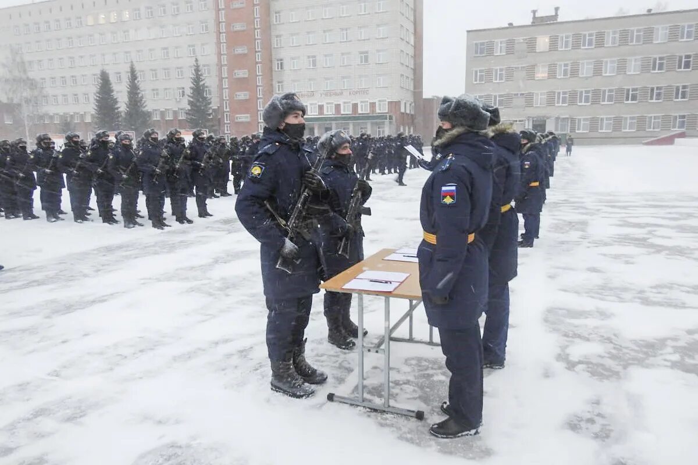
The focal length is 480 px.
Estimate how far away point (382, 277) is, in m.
3.516
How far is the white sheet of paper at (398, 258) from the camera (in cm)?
410.2
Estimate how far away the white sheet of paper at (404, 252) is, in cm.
437.9
